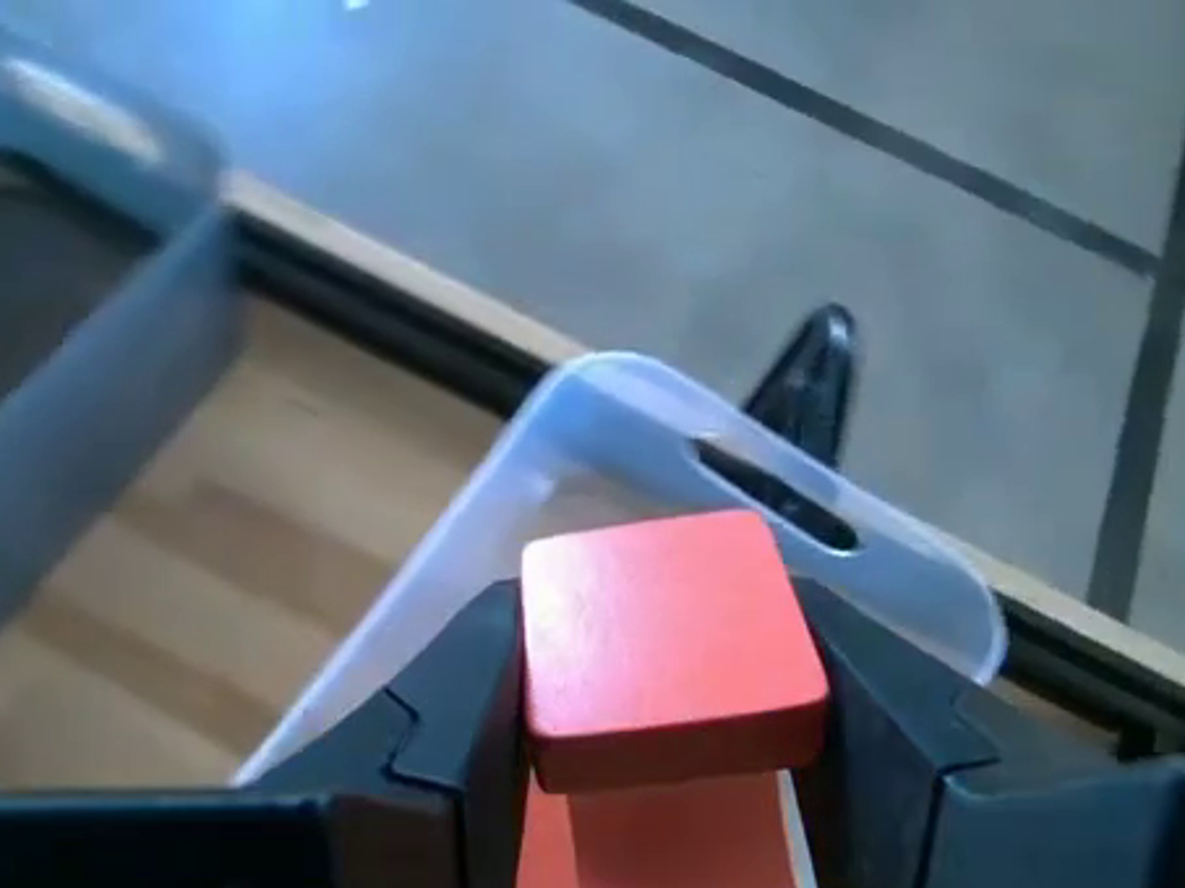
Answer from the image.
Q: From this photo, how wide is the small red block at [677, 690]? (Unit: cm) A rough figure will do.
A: about 3 centimeters
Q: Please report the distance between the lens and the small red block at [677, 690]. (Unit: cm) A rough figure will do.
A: about 8 centimeters
